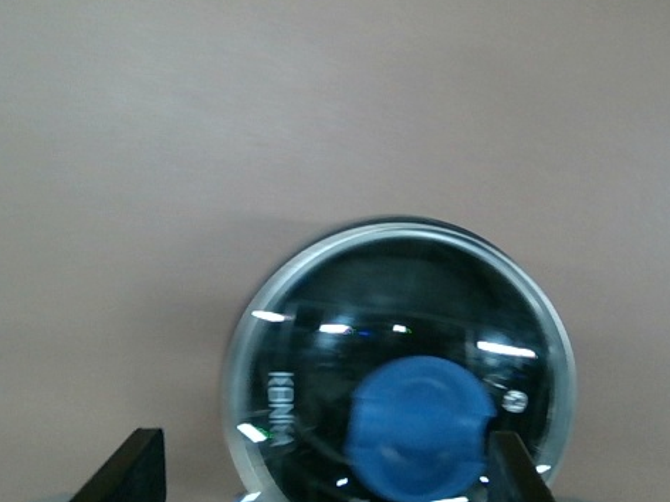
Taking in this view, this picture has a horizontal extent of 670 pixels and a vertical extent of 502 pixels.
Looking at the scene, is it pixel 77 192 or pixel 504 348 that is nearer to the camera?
pixel 504 348

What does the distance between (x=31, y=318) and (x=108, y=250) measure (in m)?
0.062

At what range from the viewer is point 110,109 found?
1.086 feet

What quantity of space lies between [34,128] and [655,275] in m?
0.401

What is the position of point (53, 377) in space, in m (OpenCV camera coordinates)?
(-0.172, 0.077, 0.346)

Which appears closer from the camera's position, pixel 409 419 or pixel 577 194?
pixel 409 419

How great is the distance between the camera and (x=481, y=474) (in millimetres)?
239

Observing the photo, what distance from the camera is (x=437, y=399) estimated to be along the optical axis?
239 millimetres

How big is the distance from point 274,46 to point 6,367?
10.01 inches

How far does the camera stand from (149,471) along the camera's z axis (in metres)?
0.144

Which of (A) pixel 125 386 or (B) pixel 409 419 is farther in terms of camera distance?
(A) pixel 125 386

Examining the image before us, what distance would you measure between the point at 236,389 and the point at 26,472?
0.169 metres

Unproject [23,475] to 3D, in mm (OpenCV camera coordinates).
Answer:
(-192, 138, 351)

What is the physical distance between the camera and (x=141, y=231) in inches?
13.35

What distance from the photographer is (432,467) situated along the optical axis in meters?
0.238

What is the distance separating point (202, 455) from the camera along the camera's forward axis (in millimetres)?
354

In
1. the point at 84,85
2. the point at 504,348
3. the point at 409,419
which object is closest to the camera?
the point at 409,419

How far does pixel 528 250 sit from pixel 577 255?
3.3 centimetres

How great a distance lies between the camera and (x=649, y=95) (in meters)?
0.342

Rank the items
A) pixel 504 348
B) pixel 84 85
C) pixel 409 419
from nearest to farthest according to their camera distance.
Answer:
pixel 409 419
pixel 504 348
pixel 84 85

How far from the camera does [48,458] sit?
351mm

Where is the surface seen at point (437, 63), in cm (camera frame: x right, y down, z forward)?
(6.4, -11.7, 33.5)

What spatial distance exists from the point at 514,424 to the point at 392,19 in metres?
0.245
